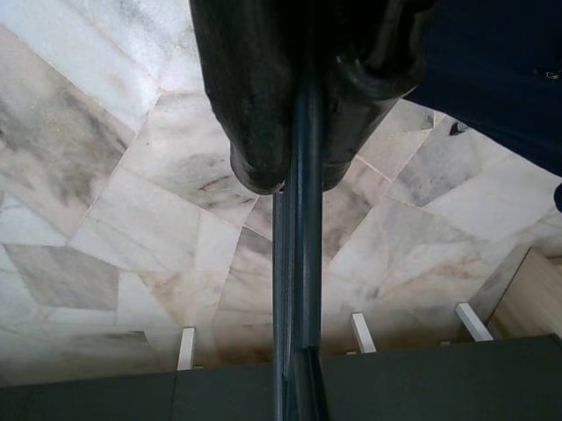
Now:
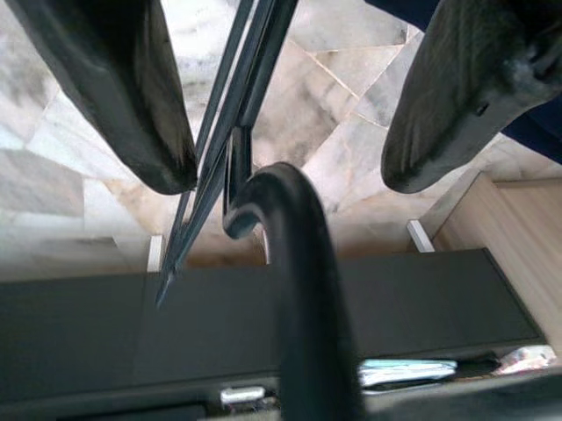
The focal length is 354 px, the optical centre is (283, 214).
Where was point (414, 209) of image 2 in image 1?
[462, 290]
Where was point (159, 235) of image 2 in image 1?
[191, 328]
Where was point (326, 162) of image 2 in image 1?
[362, 246]
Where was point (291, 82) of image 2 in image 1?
hidden
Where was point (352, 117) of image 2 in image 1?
[386, 199]
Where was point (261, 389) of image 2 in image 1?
out of view
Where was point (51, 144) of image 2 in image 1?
[91, 239]
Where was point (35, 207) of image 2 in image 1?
[71, 302]
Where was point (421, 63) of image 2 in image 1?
on the gripper
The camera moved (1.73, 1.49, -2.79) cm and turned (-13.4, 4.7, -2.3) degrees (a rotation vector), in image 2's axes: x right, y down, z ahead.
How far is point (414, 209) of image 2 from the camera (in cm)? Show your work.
Same point in image 1: (462, 290)
Lens distortion: small
With the camera's turn undone = (462, 290) rotated by (13.4, -4.7, 2.3) degrees = (422, 211)
Parallax in x = 422 - 414 = 8 px, too small to triangulate
Depth by eye ≈ 137.8 cm
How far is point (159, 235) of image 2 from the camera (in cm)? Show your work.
Same point in image 1: (191, 328)
Lens distortion: small
With the camera's turn undone = (191, 328) rotated by (13.4, -4.7, 2.3) degrees = (161, 239)
Parallax in y = 239 - 235 = 4 px, too small to triangulate
Depth by eye ≈ 124.8 cm
